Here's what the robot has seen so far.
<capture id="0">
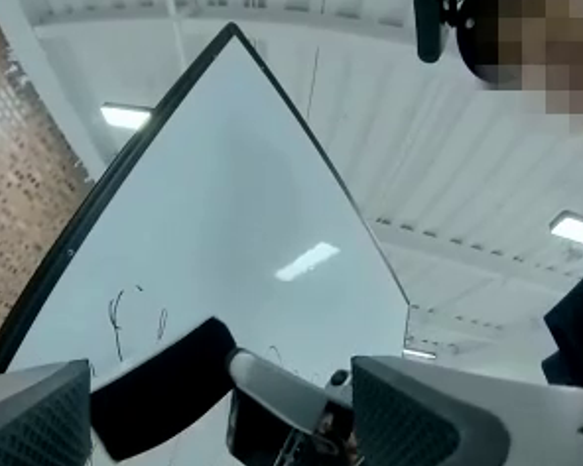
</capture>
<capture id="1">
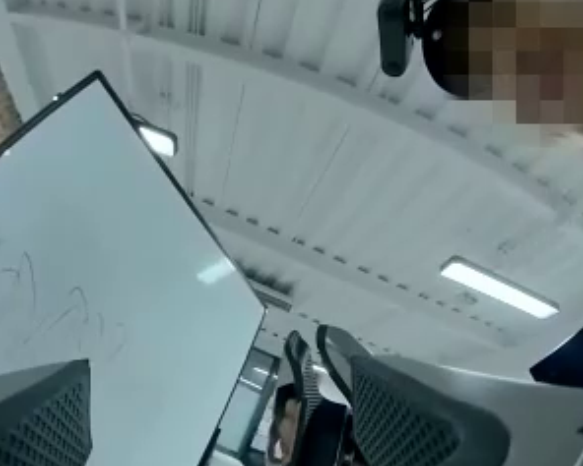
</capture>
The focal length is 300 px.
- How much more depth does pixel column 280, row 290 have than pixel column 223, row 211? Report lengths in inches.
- about 38.9 inches
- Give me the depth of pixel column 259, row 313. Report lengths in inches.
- about 53.2 inches
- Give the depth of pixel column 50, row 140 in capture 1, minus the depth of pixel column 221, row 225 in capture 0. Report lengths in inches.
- 4.2 inches
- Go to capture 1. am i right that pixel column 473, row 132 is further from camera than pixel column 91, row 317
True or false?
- true
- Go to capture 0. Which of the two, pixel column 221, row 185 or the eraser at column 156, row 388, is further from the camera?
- pixel column 221, row 185
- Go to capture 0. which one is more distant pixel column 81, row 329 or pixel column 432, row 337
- pixel column 432, row 337
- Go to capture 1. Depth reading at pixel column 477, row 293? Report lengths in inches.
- about 116.6 inches
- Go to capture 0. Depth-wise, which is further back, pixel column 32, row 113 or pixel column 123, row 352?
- pixel column 32, row 113
